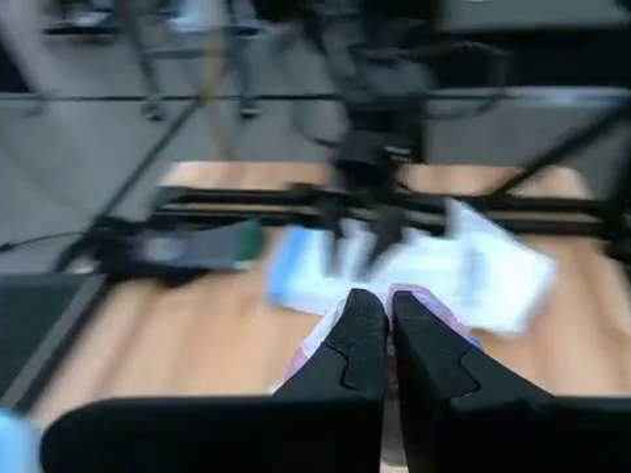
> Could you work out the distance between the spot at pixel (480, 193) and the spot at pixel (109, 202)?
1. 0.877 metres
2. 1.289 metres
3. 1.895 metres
3.
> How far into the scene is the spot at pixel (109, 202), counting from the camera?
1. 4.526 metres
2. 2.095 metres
2.
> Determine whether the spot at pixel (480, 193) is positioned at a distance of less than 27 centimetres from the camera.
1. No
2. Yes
1.
